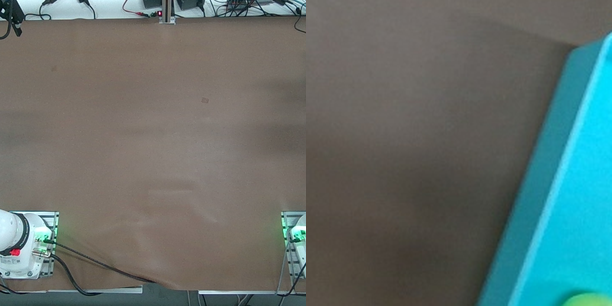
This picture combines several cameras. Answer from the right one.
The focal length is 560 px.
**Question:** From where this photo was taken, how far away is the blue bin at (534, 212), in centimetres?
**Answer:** 49.4

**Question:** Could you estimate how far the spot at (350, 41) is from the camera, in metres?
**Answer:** 0.518

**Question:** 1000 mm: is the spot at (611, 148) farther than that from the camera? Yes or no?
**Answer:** no

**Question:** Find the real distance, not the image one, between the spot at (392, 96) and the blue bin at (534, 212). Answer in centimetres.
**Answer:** 16.8

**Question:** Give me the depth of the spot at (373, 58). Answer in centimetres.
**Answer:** 52.4

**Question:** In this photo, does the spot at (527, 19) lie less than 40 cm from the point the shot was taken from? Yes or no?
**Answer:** no

